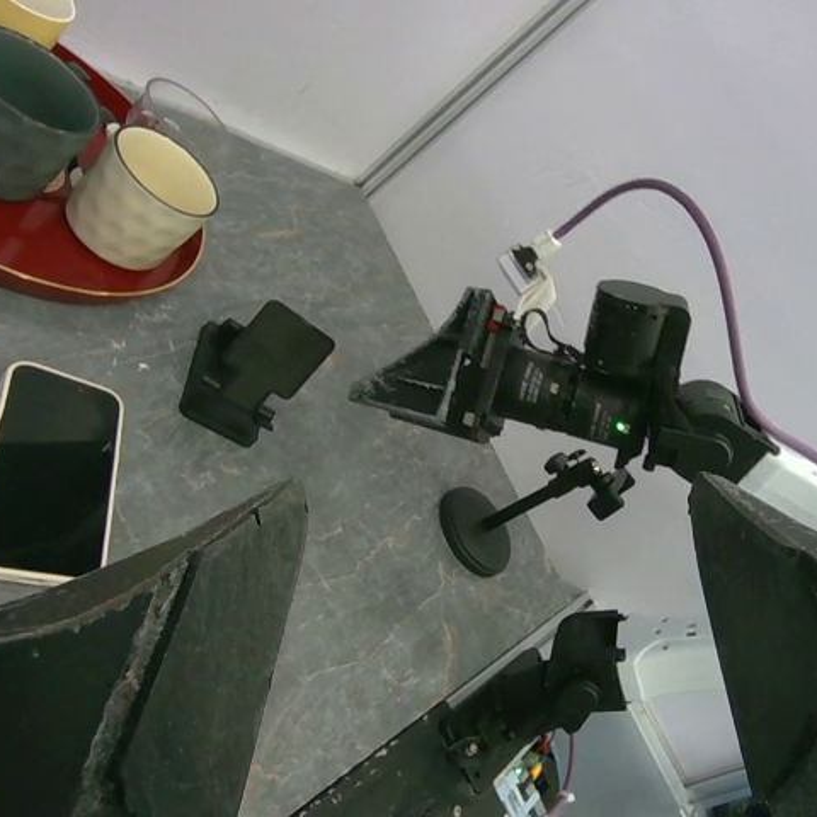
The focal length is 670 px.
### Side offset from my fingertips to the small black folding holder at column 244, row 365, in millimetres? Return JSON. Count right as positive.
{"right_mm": -209}

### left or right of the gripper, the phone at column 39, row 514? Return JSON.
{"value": "left"}

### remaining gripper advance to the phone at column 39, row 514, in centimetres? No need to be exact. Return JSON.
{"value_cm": 13}

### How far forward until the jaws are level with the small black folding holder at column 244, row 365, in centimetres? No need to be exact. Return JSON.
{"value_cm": 29}

